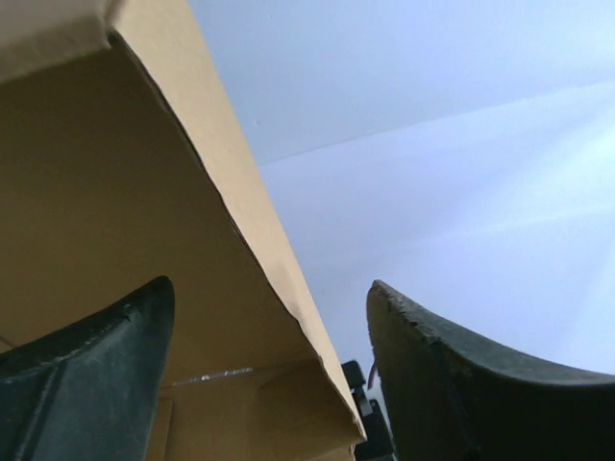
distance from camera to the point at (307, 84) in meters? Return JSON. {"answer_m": 0.676}
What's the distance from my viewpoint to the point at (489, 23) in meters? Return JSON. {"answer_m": 0.632}
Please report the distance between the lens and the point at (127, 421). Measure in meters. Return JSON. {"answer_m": 0.101}
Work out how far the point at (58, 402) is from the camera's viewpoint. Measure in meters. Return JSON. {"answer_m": 0.068}
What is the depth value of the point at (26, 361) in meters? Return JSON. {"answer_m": 0.070}
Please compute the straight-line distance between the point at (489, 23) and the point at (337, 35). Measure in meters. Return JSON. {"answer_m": 0.232}
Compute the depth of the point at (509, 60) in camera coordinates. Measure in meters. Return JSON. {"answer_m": 0.723}
